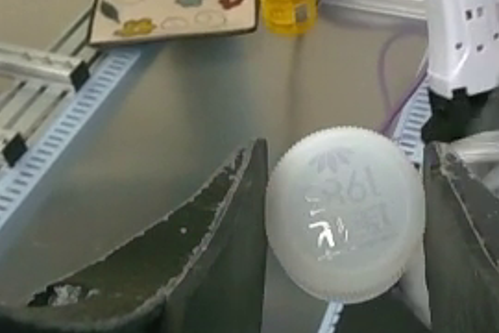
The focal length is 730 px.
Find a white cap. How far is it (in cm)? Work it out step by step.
Position in the image: (344, 215)
Opposite edges: (344, 126), (344, 302)
Size in pixels = 302 - 126 = 176 px
Physical size ≈ 3.3 cm
Depth = focal length × physical size / size in pixels = 730 × 3.3 / 176 = 13.7 cm
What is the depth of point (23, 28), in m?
1.10
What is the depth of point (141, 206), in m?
0.72
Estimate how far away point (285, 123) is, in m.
0.80
